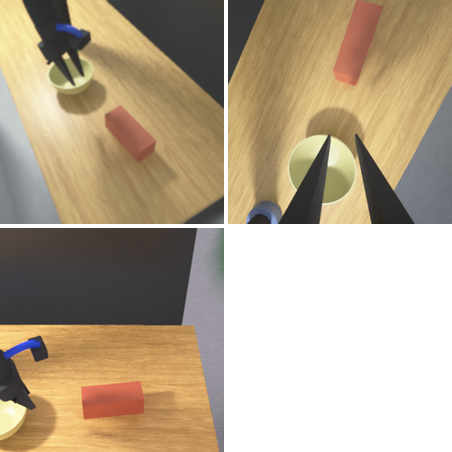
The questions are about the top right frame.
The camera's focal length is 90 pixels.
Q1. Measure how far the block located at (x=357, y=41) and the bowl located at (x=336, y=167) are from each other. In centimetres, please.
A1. ~29.1 cm.

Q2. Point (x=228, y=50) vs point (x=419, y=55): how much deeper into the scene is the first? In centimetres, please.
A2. ~15.9 cm.

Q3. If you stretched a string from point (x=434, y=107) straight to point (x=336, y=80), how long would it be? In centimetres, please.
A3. ~25.1 cm.

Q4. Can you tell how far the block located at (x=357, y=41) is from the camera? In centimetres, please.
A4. ~18.0 cm.

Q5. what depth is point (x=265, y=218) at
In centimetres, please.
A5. ~23.7 cm.

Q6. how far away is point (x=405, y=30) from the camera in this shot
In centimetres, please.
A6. ~22.7 cm.

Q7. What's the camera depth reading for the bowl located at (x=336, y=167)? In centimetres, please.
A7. ~23.8 cm.

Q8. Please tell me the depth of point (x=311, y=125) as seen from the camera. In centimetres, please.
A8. ~24.9 cm.

